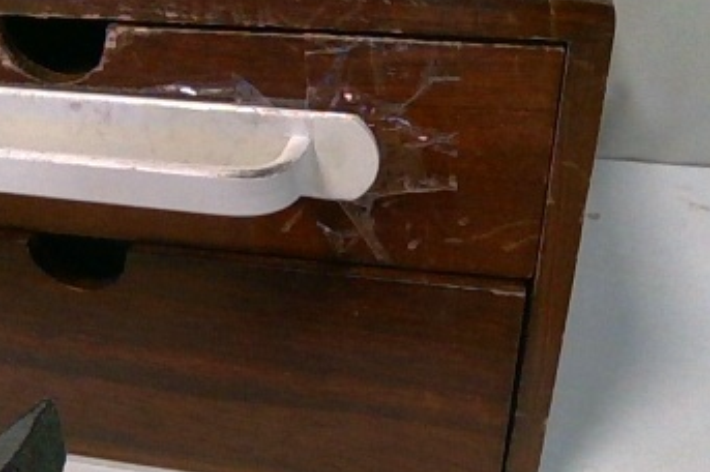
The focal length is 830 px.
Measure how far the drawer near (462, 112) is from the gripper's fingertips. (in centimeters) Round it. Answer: The drawer near (462, 112) is 16 cm away.
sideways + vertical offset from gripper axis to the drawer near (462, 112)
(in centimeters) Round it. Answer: The in-plane displacement from the gripper axis to the drawer near (462, 112) amounts to 3 cm right and 2 cm down.
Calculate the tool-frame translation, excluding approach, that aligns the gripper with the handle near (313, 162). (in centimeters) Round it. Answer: The gripper should go 1 cm left and 4 cm down.
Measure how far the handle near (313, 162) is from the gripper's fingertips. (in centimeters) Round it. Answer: The handle near (313, 162) is 17 cm away.
